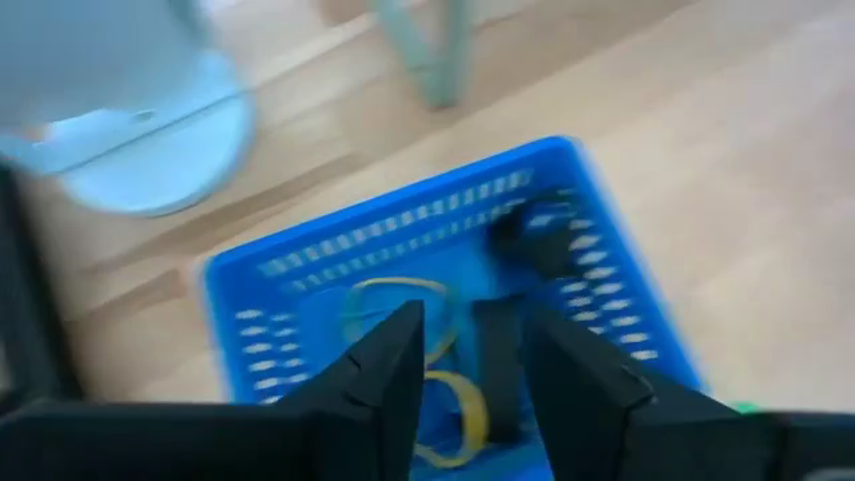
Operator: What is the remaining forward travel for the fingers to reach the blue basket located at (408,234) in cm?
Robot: 9 cm
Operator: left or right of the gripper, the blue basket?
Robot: Left
